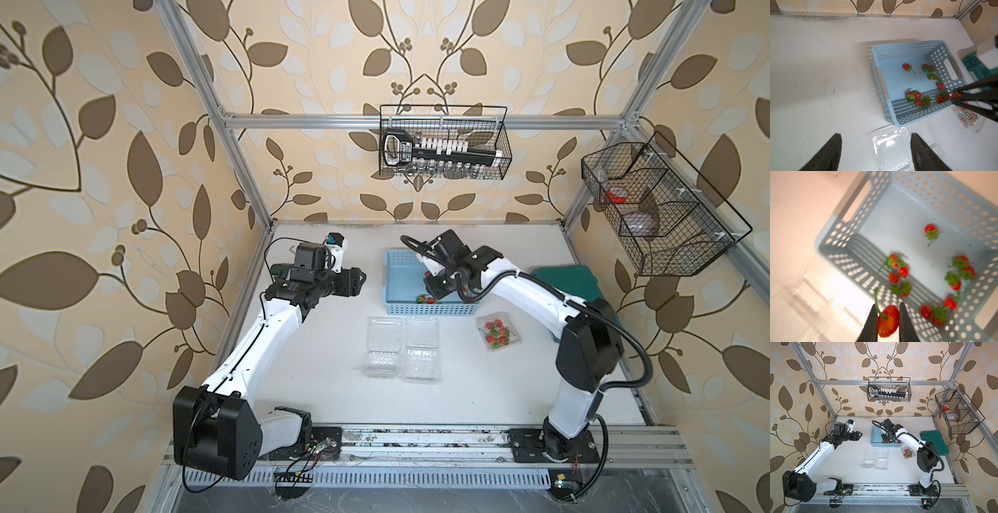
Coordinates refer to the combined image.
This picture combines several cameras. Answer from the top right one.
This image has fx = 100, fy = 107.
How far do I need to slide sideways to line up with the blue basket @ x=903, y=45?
right 88 mm
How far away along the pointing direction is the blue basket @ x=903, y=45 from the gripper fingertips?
272 mm
